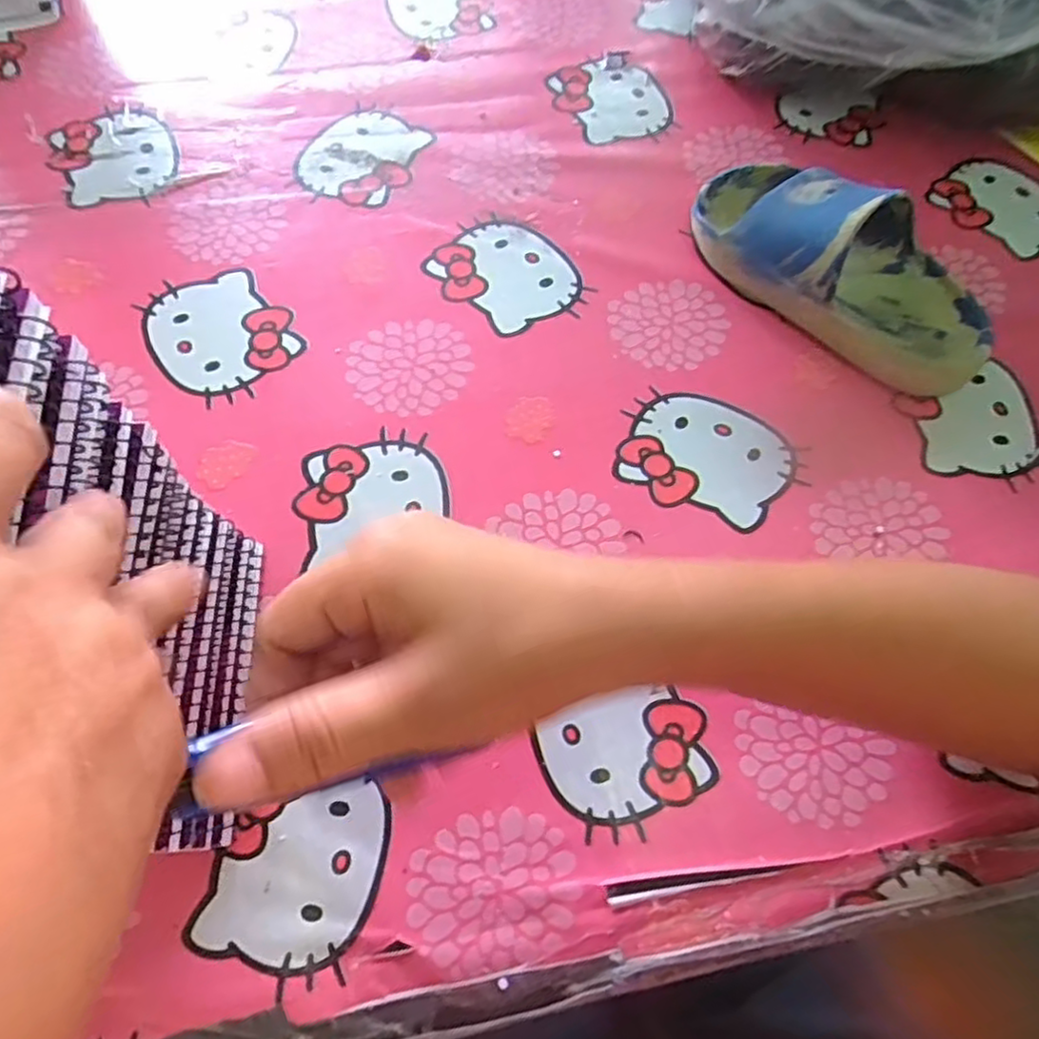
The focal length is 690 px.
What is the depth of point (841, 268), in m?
0.346
